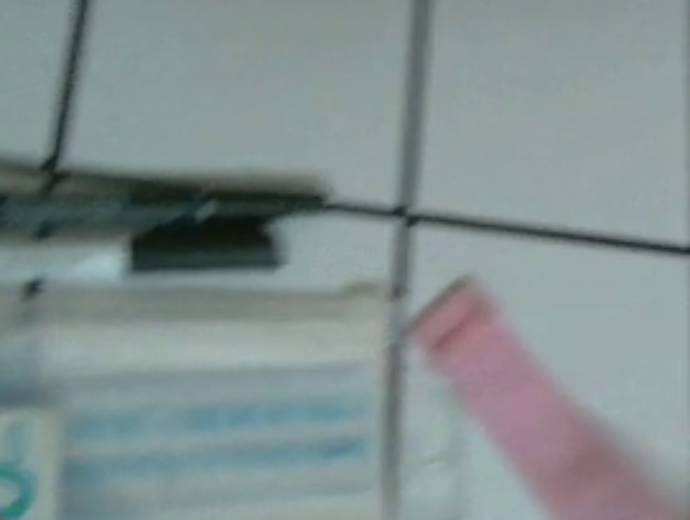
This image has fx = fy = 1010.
Input: Find the distance between the surface at (x=576, y=457) and the case at (x=75, y=439). I need it in millimetres. Return JSON.
Output: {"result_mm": 141}
Input: does the camera sit more than 700 millimetres from the pink strap at (x=574, y=490)
Return JSON.
Output: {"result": false}
Input: Measure the surface at (x=316, y=75) to the pink strap at (x=574, y=490), straight line. I need it in millimetres. Return JSON.
Output: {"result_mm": 147}
Input: What's the camera depth reading for the surface at (x=492, y=447), in millimetres? Return JSON.
Output: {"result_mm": 296}
